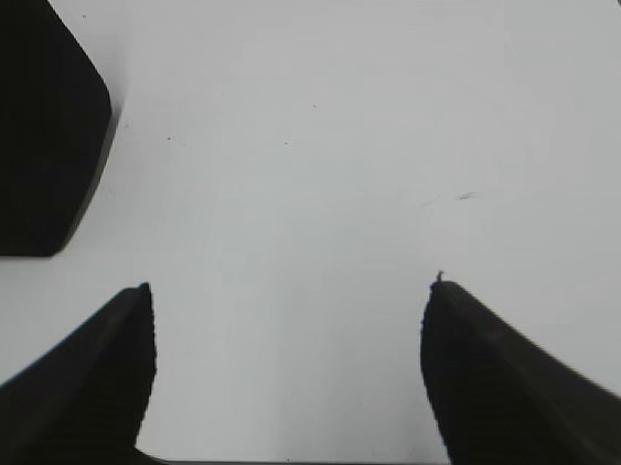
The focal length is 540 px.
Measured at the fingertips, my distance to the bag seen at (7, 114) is 28 cm.
